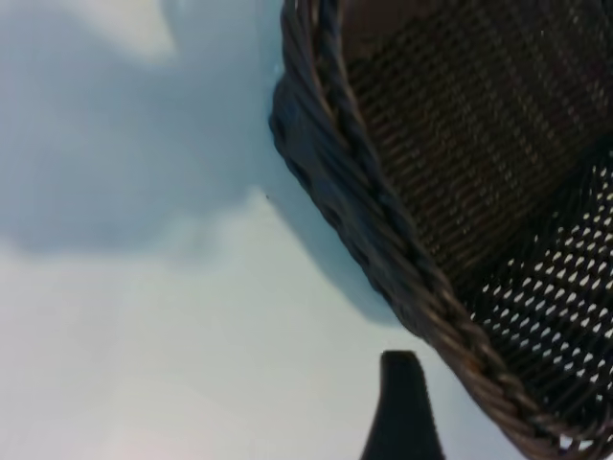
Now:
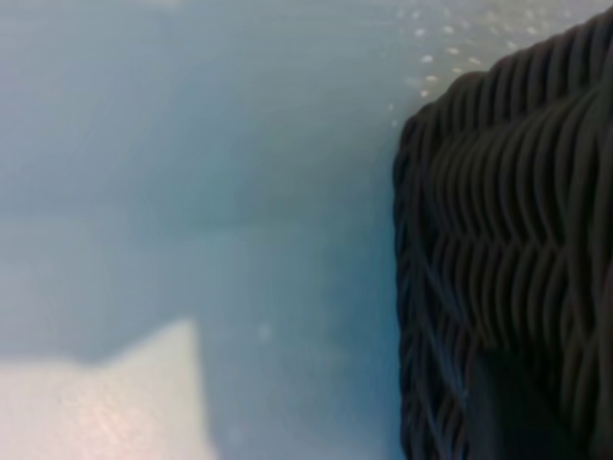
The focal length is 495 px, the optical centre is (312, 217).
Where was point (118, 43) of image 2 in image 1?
out of view
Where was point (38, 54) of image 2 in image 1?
out of view
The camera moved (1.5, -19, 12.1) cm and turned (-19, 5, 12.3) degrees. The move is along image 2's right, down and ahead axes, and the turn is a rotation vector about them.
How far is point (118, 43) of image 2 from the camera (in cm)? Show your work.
In image 1: out of view, so can't triangulate
Depth ~ 11.8 cm
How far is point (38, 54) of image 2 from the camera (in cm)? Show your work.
In image 1: out of view, so can't triangulate
Depth ~ 11.0 cm
